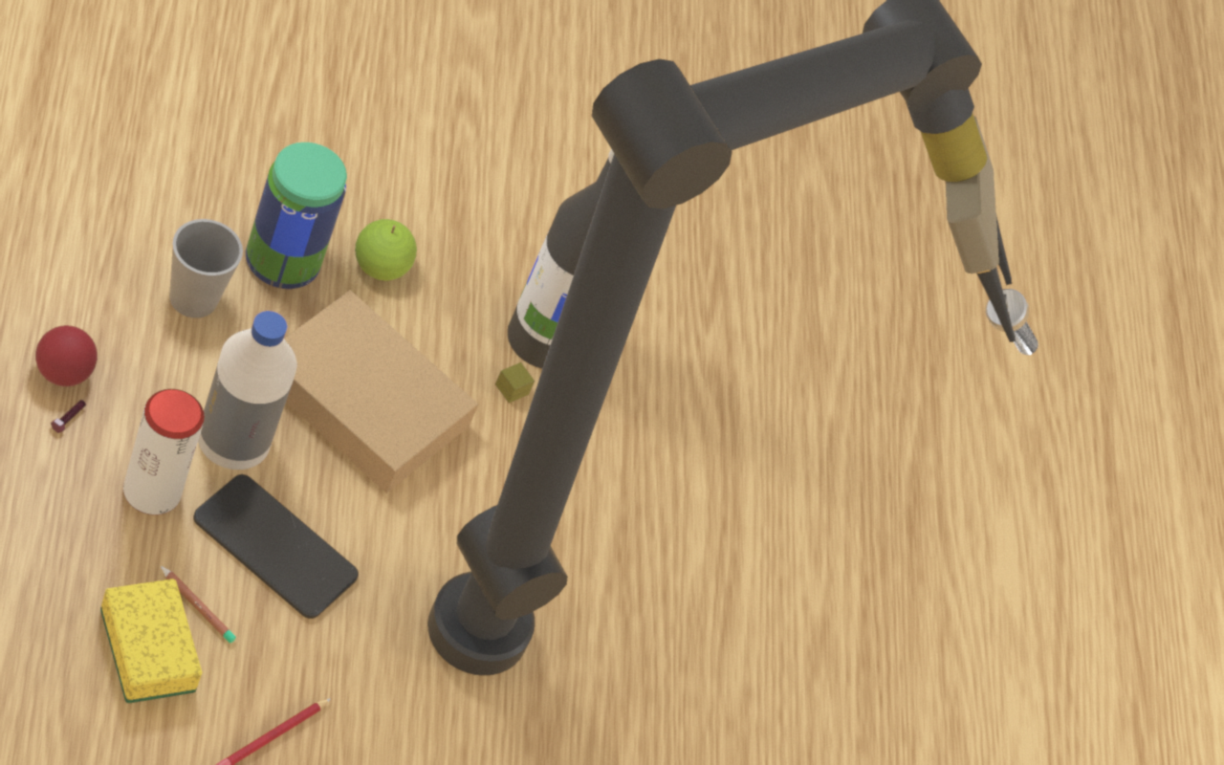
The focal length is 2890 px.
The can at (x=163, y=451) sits 2.54 meters from the camera.
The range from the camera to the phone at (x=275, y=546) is 2.64 meters.
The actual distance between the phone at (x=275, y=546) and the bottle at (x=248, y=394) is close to 0.15 meters.
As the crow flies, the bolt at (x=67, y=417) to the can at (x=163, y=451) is 0.15 meters.
